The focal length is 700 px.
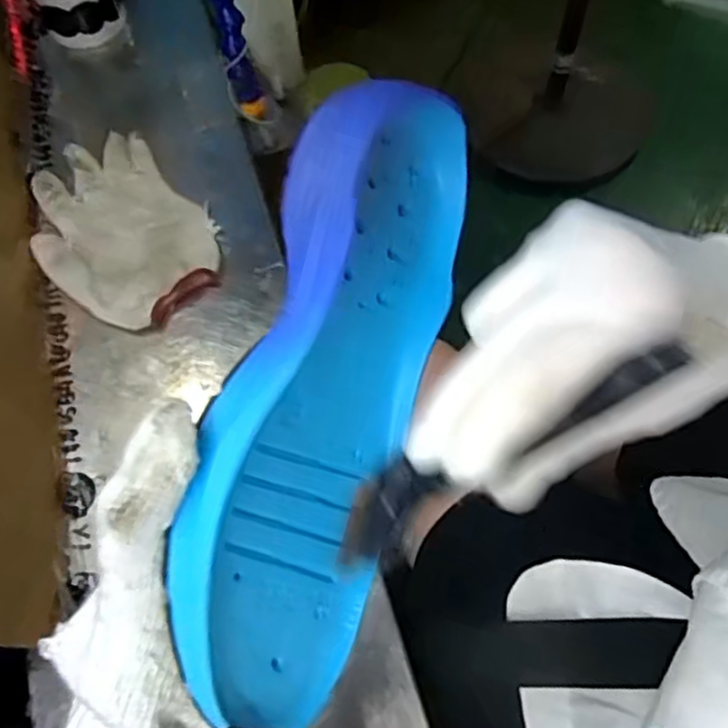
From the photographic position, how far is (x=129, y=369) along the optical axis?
0.566 metres

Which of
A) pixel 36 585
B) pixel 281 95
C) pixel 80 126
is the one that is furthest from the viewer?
pixel 281 95

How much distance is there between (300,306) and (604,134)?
1.419m

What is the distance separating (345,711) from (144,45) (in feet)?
2.242

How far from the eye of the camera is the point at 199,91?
2.299ft

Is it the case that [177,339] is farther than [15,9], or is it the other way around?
[15,9]

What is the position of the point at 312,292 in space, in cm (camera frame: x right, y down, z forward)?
(-2.0, -2.8, 27.1)

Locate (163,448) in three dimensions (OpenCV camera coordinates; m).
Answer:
(-0.065, 0.027, 0.228)

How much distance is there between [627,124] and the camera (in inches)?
59.16

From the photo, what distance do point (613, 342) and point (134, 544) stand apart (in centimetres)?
16.0

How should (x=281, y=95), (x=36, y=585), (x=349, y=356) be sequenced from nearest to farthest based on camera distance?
(x=349, y=356)
(x=36, y=585)
(x=281, y=95)

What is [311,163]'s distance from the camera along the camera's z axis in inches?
11.00

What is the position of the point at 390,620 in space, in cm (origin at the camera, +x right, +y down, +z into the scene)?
(1.8, 17.2, 47.6)

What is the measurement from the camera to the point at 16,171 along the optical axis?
61.7 centimetres

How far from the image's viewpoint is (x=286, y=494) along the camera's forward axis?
270 millimetres

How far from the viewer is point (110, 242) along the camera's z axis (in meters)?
0.604

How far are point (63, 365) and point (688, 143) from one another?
146.0 cm

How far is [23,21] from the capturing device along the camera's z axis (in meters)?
0.722

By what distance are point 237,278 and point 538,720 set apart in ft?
1.316

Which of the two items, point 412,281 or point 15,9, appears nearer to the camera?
point 412,281

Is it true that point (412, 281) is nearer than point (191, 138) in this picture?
Yes

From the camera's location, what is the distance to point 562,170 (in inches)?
59.59

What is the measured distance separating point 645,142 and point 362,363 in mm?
1471
